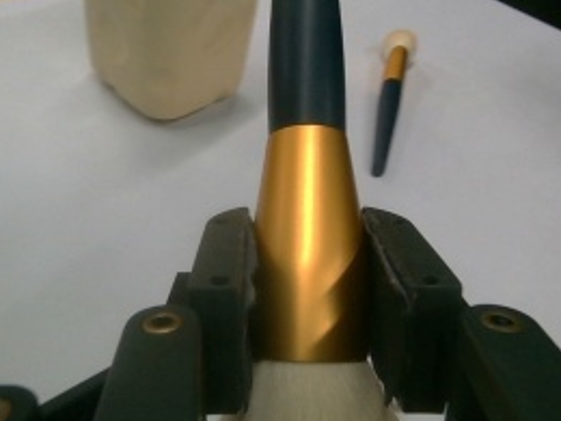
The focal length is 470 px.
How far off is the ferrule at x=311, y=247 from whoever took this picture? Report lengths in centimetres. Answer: 7.6 centimeters
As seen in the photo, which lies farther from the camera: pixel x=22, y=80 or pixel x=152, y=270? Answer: Pixel x=22, y=80
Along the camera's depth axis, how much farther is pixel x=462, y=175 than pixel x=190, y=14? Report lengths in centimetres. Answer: 8.9 centimeters
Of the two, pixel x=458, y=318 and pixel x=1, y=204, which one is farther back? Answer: Pixel x=1, y=204
